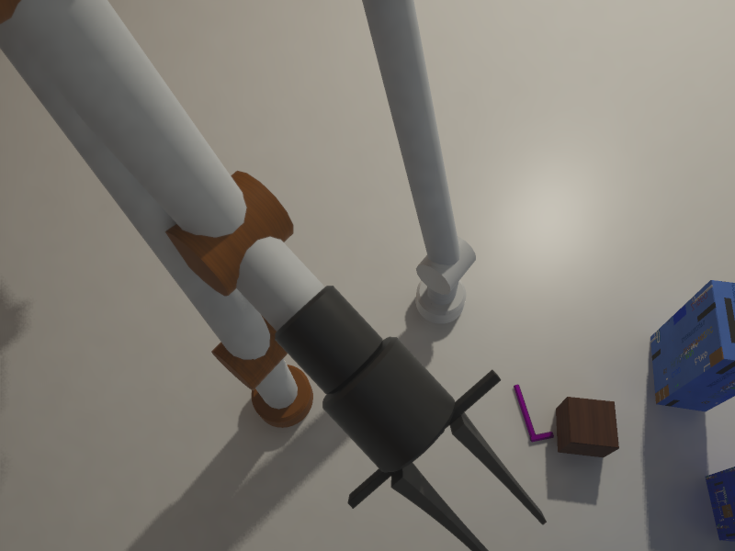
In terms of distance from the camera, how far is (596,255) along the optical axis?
31.52 inches

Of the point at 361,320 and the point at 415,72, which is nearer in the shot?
the point at 361,320

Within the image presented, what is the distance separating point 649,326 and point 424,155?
442 millimetres

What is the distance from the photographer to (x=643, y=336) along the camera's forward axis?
73.5cm

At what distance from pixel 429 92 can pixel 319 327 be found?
26.1 cm

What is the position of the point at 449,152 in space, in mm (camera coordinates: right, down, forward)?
(140, -208, 912)

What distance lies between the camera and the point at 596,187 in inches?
33.95

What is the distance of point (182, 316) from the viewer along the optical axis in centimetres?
78.1

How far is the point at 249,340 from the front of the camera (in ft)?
1.621

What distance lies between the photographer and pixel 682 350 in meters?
0.638

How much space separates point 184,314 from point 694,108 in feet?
3.015

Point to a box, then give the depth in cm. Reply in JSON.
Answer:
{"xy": [697, 351], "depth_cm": 60.1}

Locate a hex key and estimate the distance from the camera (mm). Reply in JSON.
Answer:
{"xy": [527, 419], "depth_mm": 680}

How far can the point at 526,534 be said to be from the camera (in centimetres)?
62.2

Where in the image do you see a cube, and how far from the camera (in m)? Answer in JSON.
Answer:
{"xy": [586, 427], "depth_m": 0.625}

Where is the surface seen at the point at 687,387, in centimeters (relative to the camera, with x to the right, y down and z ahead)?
(37.2, 13.0, 62.4)

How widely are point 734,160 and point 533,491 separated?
64.5cm

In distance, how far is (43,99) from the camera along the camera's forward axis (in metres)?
0.252

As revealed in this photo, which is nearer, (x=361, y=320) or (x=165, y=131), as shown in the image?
(x=165, y=131)

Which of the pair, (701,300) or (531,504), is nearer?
(531,504)
